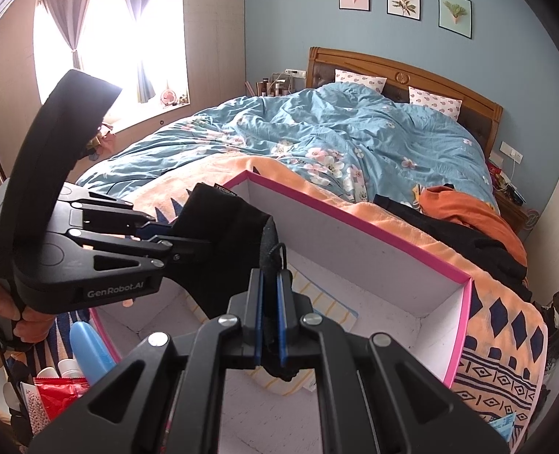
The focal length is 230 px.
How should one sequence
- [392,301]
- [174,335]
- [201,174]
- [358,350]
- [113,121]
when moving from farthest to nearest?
[113,121], [201,174], [392,301], [174,335], [358,350]

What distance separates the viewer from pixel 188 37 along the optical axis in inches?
57.41

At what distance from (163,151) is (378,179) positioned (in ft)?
2.731

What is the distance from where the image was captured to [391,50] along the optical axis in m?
1.236

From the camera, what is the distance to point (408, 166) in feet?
2.529

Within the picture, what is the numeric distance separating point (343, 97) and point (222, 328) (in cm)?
166.4

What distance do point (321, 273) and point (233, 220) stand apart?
0.155m

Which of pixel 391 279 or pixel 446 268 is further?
pixel 391 279

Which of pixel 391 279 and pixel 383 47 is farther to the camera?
pixel 383 47

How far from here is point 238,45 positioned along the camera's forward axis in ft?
6.334

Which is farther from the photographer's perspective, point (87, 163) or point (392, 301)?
point (87, 163)

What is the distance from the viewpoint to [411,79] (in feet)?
4.067

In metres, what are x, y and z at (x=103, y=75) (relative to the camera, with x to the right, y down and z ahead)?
(-1.610, -1.392, 1.210)

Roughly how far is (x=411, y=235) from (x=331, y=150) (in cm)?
47.7

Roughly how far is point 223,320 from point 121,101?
2.480m

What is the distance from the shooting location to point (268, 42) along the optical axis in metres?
1.833

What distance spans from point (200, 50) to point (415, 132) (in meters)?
2.106

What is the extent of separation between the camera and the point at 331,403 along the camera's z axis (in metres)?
0.041

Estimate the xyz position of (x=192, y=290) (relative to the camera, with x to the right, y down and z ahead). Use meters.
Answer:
(-0.070, 0.052, 0.167)

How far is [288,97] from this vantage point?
4.492 ft

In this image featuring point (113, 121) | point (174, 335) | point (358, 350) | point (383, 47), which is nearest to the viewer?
point (358, 350)

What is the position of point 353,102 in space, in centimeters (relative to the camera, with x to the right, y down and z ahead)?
(52.9, -86.7, 134.2)

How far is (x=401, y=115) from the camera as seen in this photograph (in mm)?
1138
